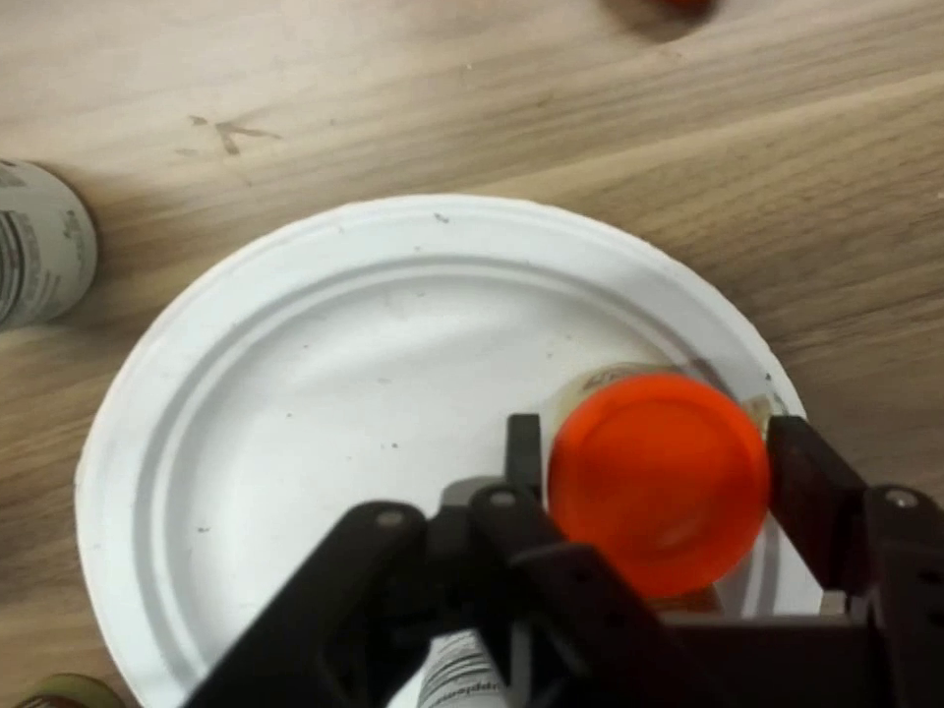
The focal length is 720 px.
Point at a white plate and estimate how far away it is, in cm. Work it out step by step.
Position in the image: (323, 382)
Edges: (78, 537), (673, 259)
Apparent size = √((673 − 78)² + (537 − 259)²) = 657 px
Actual size ≈ 18.6 cm
Distance from the camera = focal length × actual size / apparent size = 720 × 18.6 / 657 = 20.4 cm
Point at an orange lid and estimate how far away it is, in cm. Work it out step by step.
Position in the image: (660, 478)
Edges: (575, 409), (751, 547)
Apparent size = √((751 − 575)² + (547 − 409)²) = 224 px
Actual size ≈ 5.1 cm
Distance from the camera = focal length × actual size / apparent size = 720 × 5.1 / 224 = 16.4 cm
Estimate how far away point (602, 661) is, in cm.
8.0
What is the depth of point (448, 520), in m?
0.126
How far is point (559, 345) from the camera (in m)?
0.211
